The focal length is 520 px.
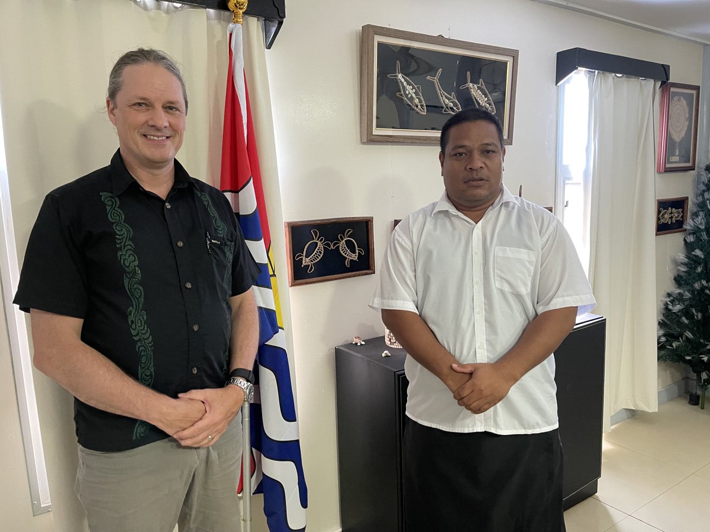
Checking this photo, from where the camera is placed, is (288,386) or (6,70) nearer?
(6,70)

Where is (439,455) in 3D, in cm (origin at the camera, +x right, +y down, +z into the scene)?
(24, 55, 151)

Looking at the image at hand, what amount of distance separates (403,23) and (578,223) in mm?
1615

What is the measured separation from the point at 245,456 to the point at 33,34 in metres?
1.36

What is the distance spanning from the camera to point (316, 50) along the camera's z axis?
2047mm

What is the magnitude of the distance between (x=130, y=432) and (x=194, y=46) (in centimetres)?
122

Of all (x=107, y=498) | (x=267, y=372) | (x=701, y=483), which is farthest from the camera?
(x=701, y=483)

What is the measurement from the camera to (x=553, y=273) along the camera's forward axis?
1.46m

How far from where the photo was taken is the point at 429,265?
151 cm

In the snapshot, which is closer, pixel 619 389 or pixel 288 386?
pixel 288 386

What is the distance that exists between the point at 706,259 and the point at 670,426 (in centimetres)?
114

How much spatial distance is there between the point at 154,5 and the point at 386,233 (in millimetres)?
1246

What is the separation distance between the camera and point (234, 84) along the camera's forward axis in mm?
1737

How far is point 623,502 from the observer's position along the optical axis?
2.55 metres

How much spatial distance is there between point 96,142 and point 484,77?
173 centimetres

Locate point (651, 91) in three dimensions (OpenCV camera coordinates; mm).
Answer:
(1807, -1063, 3197)

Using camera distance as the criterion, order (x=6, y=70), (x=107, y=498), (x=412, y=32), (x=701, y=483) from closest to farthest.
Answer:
(x=107, y=498)
(x=6, y=70)
(x=412, y=32)
(x=701, y=483)

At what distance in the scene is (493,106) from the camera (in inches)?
99.2

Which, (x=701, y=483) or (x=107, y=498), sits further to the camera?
(x=701, y=483)

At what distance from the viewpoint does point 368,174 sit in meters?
2.26

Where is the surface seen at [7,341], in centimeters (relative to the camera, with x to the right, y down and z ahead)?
(-104, 23, 157)

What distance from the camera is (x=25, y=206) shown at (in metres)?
1.49

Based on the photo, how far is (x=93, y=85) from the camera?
1.59m
